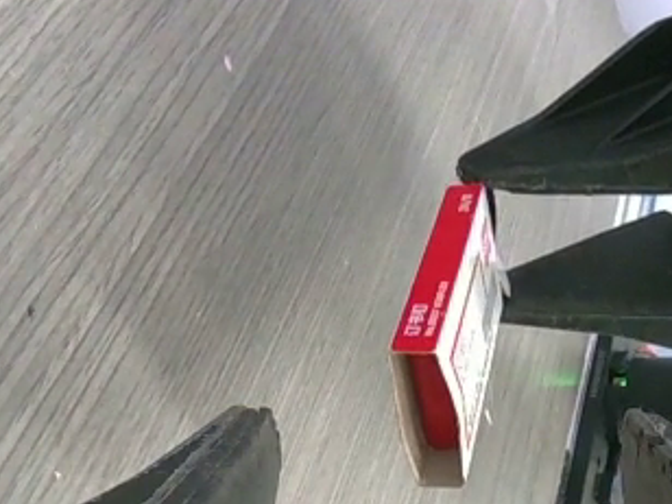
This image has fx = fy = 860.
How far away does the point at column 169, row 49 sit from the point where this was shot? Approx. 0.218 meters.
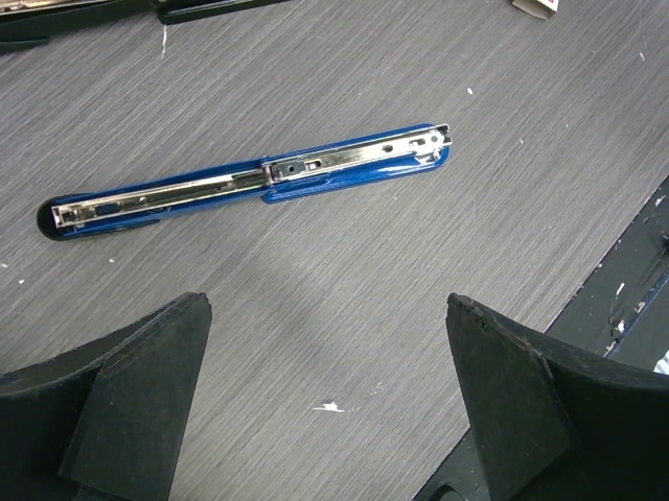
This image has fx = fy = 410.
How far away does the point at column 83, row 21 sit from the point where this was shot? Approx. 0.268 meters.
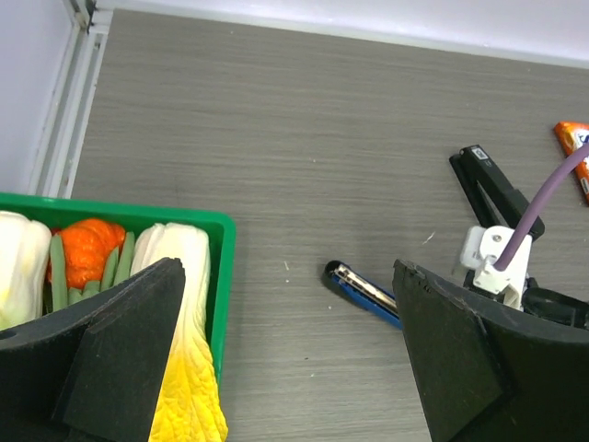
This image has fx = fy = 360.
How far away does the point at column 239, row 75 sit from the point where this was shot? Approx. 0.498 meters.
